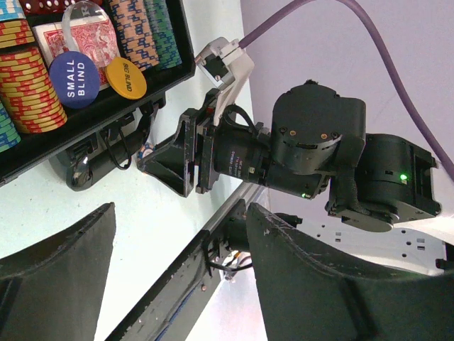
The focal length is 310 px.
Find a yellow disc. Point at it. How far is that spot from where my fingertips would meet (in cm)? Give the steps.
Where the fingertips would meet: at (180, 210), depth ~ 14.9 cm
Yellow disc: at (125, 78), depth ~ 30.8 cm
Ahead = object depth - fingertip depth = 30.8 - 14.9 = 15.9 cm
Right of the fingertips ~ -5.7 cm
Down from the fingertips ~ -11.2 cm
Total distance = sqrt(ahead**2 + right**2 + down**2) = sqrt(15.9**2 + (-5.7)**2 + (-11.2)**2) = 20.3 cm
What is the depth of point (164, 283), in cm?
44.3
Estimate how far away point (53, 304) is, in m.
0.077
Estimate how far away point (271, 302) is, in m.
0.107
